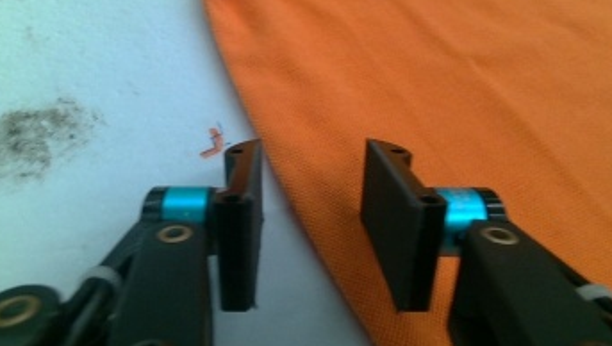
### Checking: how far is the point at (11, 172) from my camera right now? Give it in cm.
10.4

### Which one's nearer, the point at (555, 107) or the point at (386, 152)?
point at (386, 152)

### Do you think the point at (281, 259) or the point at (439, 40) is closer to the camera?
point at (281, 259)

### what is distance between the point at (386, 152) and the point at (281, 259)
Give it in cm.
4.2

